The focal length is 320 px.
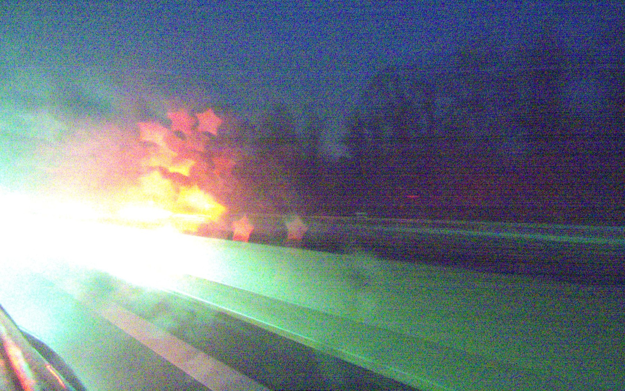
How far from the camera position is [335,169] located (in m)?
46.0

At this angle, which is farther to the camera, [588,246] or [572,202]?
[572,202]

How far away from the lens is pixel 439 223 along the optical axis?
31.4 m

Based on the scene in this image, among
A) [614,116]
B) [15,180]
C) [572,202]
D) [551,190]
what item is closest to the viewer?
[15,180]

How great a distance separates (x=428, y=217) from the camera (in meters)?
36.2

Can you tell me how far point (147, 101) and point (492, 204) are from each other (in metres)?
38.7

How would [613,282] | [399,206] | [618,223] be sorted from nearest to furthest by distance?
[613,282], [618,223], [399,206]

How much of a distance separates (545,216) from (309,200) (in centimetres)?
2878

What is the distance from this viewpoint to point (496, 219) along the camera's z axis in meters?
28.4

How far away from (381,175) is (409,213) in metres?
6.39

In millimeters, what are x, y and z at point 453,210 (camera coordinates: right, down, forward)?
(16046, 1720, 35609)

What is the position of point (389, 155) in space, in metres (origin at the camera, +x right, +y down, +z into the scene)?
(10.28, -4.74, 40.84)

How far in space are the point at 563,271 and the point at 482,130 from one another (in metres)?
52.6

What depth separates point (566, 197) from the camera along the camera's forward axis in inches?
1244

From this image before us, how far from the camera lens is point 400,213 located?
126 ft

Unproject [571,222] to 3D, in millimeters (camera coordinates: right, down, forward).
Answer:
(20634, 2118, 25401)

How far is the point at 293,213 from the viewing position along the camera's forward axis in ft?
158

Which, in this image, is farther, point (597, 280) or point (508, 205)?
point (508, 205)

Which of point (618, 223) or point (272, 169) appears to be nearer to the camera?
point (618, 223)

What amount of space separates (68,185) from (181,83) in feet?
11.7

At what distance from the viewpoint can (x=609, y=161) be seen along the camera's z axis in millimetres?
32378

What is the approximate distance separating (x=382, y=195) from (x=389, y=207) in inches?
136

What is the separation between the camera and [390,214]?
3921 cm
